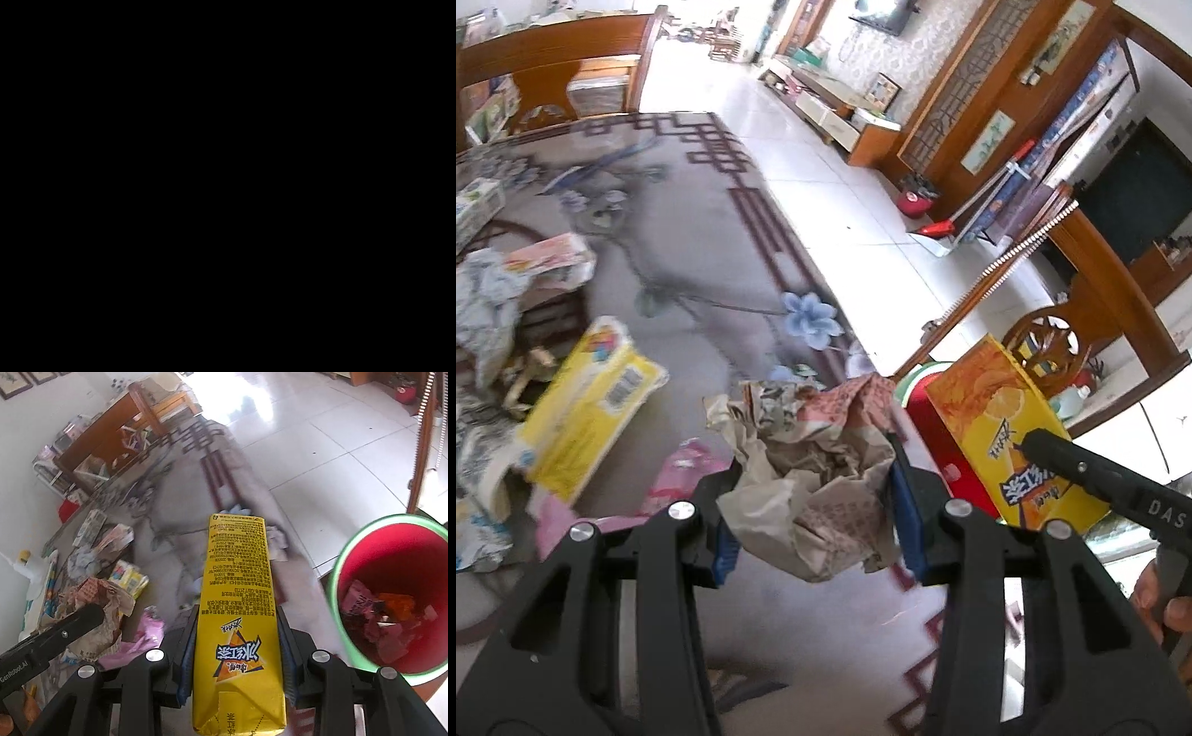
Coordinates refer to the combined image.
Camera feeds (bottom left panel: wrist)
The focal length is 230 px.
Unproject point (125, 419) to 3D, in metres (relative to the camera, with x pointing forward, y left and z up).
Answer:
(0.616, 0.327, 0.437)

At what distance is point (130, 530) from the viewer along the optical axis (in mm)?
425

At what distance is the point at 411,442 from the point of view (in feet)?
3.359

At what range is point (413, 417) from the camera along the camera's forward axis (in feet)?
3.581

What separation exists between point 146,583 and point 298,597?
0.718ft

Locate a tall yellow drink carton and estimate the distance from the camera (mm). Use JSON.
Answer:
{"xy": [238, 622], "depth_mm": 99}

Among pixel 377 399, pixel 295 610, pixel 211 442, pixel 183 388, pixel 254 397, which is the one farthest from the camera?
pixel 183 388

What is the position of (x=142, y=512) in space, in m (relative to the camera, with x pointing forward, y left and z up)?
(0.469, 0.177, 0.088)

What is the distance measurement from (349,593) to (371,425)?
1.566 m

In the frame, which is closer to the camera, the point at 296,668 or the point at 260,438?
the point at 296,668

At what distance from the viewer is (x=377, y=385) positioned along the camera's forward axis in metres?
1.431

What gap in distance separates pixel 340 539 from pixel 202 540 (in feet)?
2.927

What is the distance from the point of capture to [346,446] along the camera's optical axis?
1259 mm

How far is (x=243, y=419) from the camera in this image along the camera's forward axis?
6.586 ft

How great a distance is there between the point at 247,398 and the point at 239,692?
288.8 centimetres

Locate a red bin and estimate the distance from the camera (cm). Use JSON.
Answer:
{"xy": [361, 558], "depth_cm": 34.2}

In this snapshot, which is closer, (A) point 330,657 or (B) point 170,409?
(A) point 330,657

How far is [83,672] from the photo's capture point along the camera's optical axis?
6.3 centimetres

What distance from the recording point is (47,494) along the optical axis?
3.184 ft
